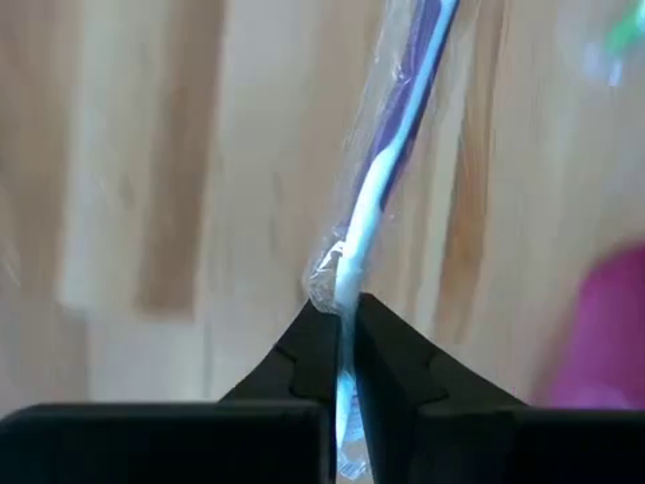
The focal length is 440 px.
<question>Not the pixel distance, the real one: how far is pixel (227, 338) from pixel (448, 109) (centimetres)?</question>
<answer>11.1 cm.</answer>
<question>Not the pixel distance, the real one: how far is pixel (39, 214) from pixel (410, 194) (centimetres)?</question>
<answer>12.4 cm.</answer>
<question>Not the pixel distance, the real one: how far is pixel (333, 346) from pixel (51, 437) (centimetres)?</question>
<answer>4.9 cm.</answer>
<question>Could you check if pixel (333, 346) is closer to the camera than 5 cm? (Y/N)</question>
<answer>N.</answer>
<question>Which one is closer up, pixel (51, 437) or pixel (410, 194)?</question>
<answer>Pixel (51, 437).</answer>
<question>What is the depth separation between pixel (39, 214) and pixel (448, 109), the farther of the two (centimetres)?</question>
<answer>2.3 cm.</answer>
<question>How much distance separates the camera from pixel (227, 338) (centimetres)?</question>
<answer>14.9 cm.</answer>
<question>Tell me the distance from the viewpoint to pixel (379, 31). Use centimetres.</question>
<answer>15.0 cm.</answer>
